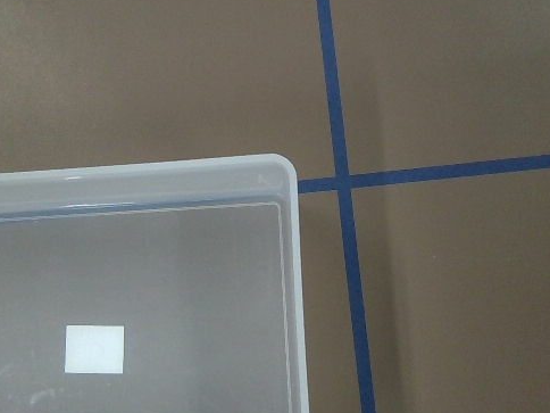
**Estimate how far from the lens the point at x=151, y=296 is. Report lengths in centimeters.**
39.5

**Using depth, how far is the point at x=485, y=127 from the point at x=235, y=369? Report lengths in centimeters.**
25.4

**For this image, determine the depth of the point at x=396, y=30. Report lengths in centimeters.**
40.3

**Need depth of the point at x=475, y=55 from the camera. Report lengths in centimeters.**
39.6

**What is the direct line distance between the point at x=475, y=55 and the point at x=497, y=130? Report lengths in centimeters.**
5.9

